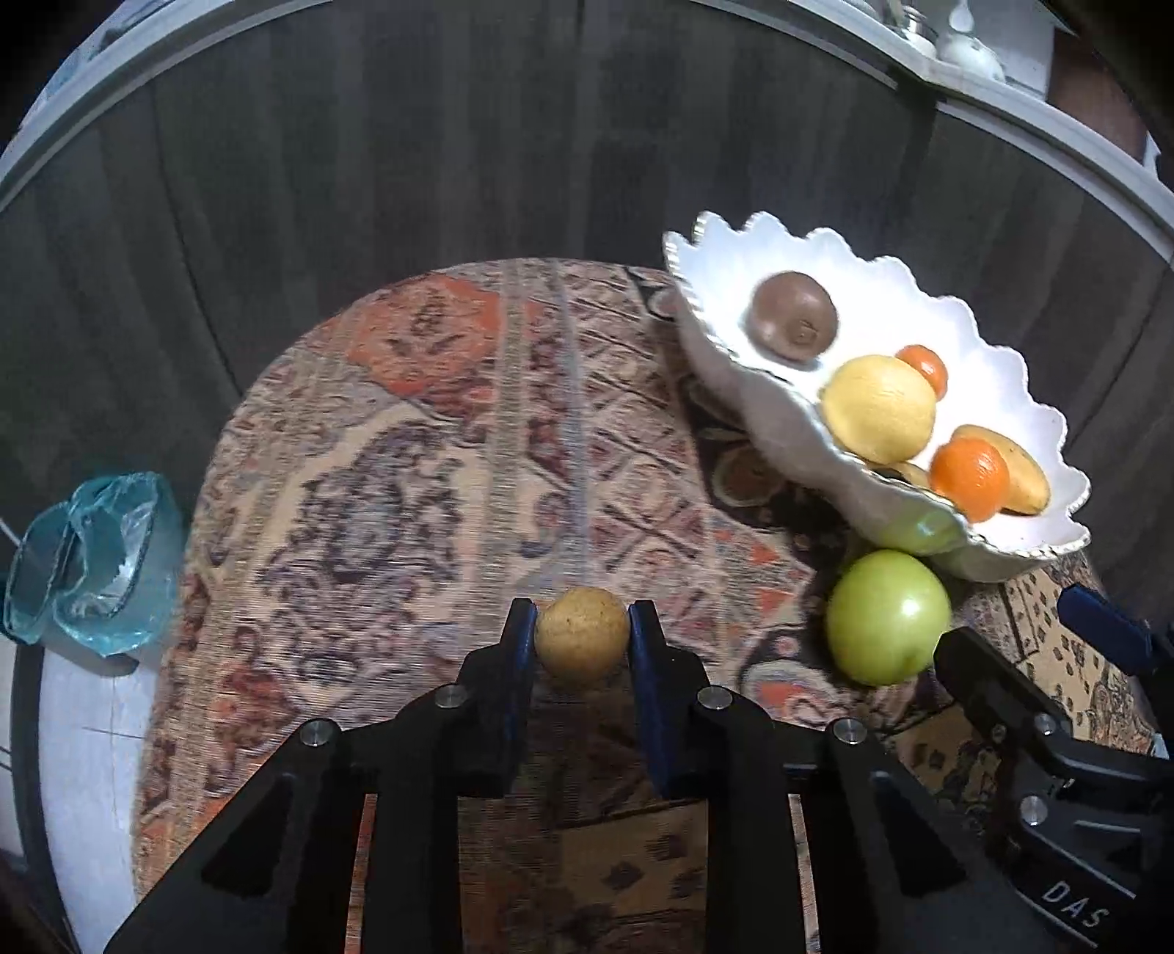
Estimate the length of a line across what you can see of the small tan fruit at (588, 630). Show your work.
Real size ~ 2.5 cm
Edges: (544, 666), (622, 604)
Apparent size = sqrt((622 - 544)**2 + (666 - 604)**2) = 100 px
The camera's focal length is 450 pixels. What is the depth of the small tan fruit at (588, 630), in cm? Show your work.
Distance = focal length * real size / apparent size = 450 * 2.5 / 100 = 11.2 cm
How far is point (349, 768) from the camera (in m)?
0.06
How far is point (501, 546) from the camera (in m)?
0.16
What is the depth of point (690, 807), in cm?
10.8
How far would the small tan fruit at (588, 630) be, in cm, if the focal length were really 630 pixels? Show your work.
Distance = focal length * real size / apparent size = 630 * 2.5 / 100 = 15.8 cm
